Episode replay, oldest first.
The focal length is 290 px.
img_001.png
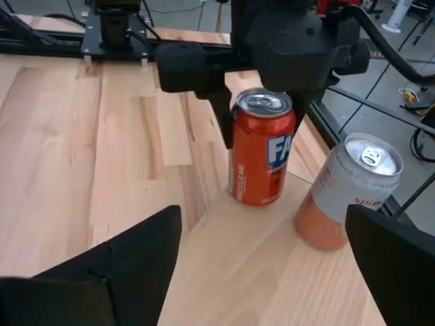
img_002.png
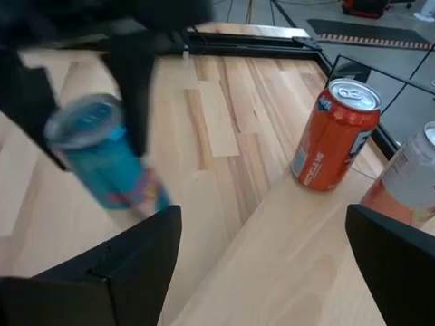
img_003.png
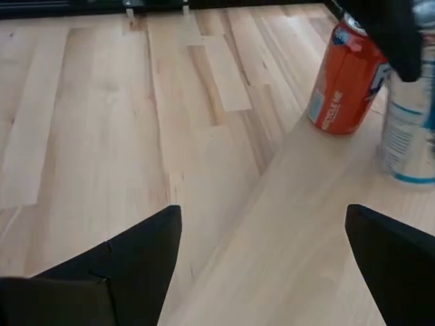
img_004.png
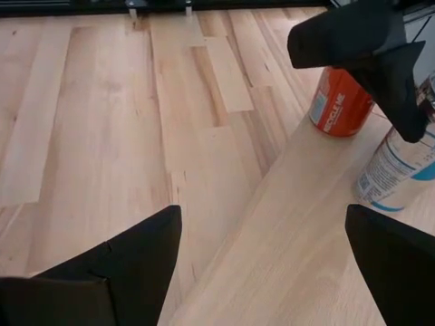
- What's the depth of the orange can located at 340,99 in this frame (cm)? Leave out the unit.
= 29.3
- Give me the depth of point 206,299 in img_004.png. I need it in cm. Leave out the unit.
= 22.9
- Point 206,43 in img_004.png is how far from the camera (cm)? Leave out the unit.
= 53.9
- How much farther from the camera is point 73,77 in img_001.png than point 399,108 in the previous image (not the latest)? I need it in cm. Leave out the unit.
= 36.7
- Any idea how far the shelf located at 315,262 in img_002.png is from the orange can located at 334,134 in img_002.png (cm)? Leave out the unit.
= 13.0
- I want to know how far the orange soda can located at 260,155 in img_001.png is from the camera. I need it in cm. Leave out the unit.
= 29.2
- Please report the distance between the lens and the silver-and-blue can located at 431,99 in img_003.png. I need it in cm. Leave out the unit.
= 17.7
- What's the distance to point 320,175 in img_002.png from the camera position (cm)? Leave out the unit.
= 32.5
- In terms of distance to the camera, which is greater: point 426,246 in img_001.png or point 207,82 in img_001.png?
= point 207,82 in img_001.png
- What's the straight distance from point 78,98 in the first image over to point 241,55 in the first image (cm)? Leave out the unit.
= 37.4
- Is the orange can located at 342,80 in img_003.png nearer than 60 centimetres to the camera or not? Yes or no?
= yes
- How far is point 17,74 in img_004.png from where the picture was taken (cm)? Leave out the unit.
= 46.6
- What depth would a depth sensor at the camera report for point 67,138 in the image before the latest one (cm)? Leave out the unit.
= 39.1
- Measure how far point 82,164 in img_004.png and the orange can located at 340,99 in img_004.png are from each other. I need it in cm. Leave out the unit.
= 30.3
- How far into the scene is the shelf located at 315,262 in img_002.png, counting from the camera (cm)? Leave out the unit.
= 28.7
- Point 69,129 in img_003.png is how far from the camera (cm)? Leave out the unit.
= 40.1
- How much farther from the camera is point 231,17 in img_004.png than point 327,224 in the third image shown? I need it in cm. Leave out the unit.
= 33.8
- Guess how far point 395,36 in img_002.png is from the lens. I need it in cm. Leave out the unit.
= 326.7
